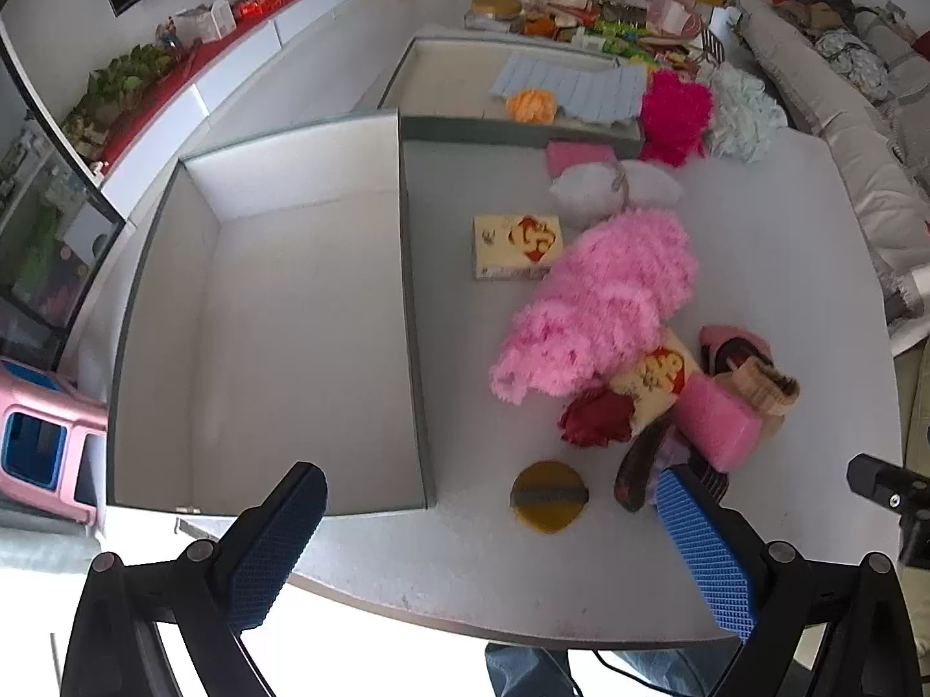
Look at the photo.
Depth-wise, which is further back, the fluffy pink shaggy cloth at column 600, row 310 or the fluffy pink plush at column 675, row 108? the fluffy pink plush
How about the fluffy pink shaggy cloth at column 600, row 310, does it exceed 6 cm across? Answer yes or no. yes
